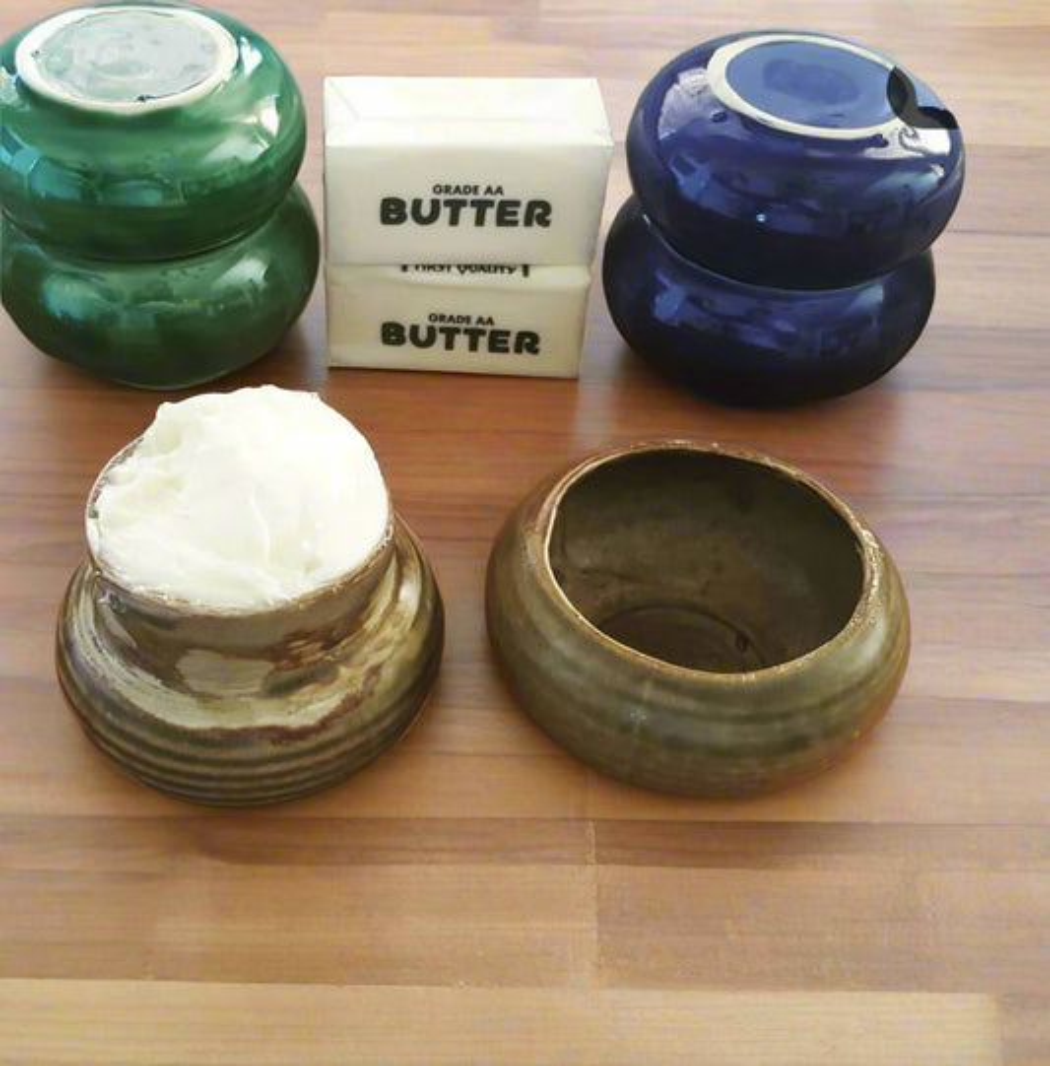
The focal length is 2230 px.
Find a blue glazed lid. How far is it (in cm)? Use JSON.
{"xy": [792, 160], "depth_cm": 61.5}
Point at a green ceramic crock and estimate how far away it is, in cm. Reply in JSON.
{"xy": [696, 619], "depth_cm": 62.6}
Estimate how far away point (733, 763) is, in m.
0.548
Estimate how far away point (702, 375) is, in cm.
66.7
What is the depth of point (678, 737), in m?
0.545
